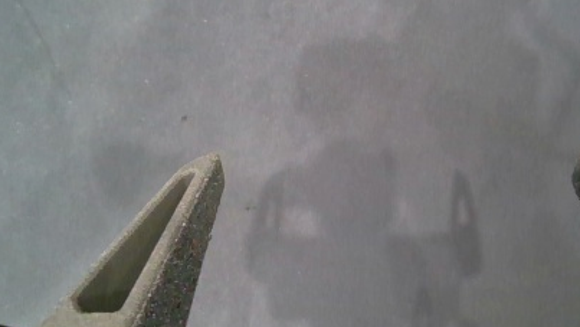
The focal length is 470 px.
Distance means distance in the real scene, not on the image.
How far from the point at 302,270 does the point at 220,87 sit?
11.0cm

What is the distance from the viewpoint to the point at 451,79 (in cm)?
24.9

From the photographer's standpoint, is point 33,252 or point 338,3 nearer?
point 338,3

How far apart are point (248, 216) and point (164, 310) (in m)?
0.17

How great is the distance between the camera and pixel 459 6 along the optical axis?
0.25 metres

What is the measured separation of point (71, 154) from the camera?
0.898ft

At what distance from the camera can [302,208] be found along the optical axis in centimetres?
26.1

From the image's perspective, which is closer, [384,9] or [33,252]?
[384,9]

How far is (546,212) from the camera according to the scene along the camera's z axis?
0.809 feet

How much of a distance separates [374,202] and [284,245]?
0.184 ft

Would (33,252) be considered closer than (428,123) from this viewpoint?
No

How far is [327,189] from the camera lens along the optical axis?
259mm

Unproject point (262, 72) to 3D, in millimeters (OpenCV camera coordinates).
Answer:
(-13, -48, 259)

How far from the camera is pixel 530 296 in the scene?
25.0cm

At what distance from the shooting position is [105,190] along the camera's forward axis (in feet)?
0.90

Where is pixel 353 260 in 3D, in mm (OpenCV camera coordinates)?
(36, 55, 260)

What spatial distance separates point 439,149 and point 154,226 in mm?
187

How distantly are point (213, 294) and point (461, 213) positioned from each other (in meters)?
0.15

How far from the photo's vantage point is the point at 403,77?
0.25 m

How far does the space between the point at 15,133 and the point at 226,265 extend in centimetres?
13.3

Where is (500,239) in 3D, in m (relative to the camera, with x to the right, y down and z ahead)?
(0.120, 0.043, 0.250)
